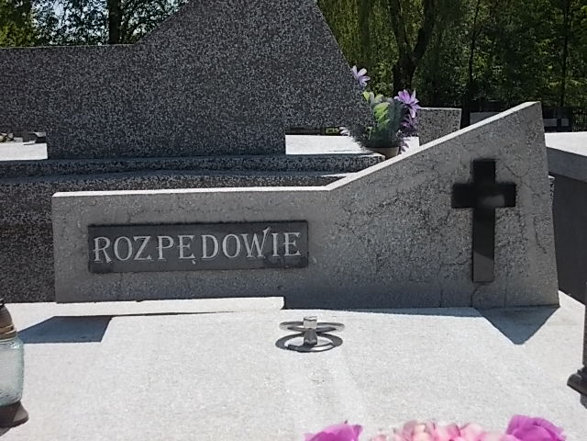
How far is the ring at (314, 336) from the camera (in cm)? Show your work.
Edges: (280, 328), (341, 338)
Physical span: about 11.9 cm
Span in pixels = sqrt((341 - 280)^2 + (338 - 328)^2) = 62 px
Focal length: about 1010 px
Distance = focal length * physical span / span in pixels = 1010 * 11.9 / 62 = 193.9 cm
